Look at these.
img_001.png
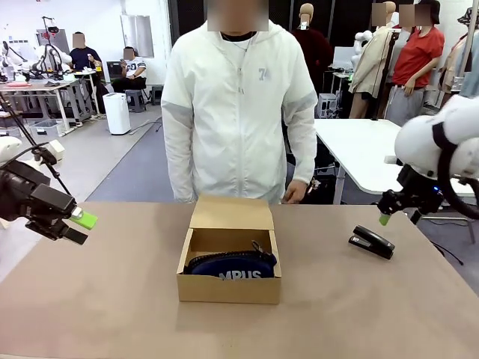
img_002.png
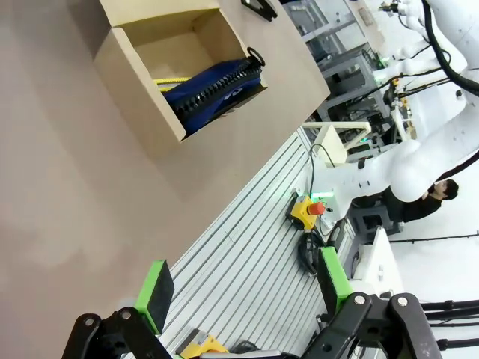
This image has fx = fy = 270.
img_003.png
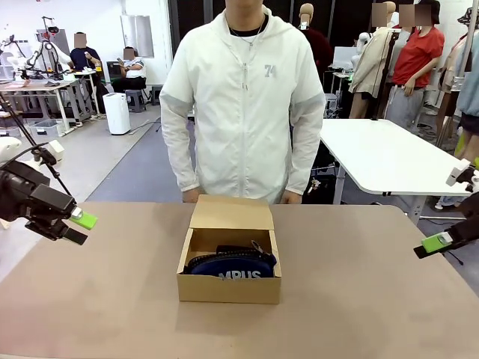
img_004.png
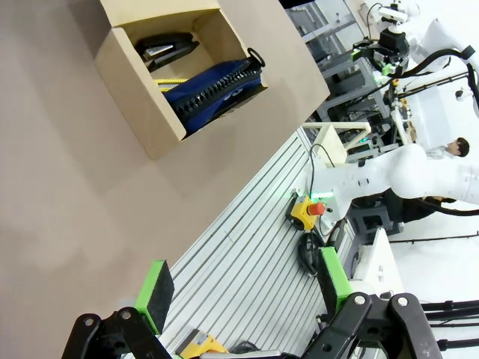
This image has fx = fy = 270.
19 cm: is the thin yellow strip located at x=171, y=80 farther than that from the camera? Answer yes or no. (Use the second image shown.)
yes

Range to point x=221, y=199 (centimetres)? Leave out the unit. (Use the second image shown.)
46.6

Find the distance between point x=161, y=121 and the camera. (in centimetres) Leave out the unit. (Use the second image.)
32.4

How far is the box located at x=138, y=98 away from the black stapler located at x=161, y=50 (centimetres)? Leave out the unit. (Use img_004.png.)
13.8

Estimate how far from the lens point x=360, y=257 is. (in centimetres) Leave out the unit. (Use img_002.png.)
255.5

